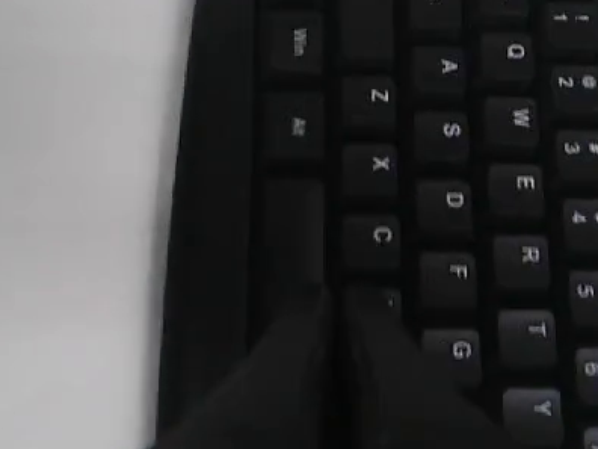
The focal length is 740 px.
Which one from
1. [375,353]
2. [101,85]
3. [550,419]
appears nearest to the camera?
[375,353]

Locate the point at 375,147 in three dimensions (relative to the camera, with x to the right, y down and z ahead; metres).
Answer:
(0.020, -0.020, 0.191)

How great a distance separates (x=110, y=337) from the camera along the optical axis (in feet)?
0.644

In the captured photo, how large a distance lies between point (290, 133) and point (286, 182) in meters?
0.013

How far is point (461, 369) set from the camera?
0.182 m

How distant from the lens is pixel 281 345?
94 mm

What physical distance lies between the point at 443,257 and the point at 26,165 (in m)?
0.113

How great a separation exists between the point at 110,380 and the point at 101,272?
0.027m

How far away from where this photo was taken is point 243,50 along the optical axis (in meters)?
0.197

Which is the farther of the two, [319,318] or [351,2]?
[351,2]

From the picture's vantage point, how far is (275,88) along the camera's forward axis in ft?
0.639

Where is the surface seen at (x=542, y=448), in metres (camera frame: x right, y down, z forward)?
(0.058, 0.053, 0.180)

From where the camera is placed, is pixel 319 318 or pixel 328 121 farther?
pixel 328 121

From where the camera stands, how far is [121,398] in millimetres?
194

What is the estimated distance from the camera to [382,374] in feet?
0.285

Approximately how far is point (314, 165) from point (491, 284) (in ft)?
0.176

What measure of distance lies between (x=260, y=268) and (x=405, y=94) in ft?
0.197

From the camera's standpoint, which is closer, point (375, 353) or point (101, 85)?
point (375, 353)

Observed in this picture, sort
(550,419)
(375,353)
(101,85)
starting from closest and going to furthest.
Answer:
(375,353) → (550,419) → (101,85)

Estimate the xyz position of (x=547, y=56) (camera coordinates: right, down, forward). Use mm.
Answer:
(68, -46, 200)

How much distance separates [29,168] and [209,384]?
0.076 metres

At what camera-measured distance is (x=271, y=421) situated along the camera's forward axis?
76 millimetres

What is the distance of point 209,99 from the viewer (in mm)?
196
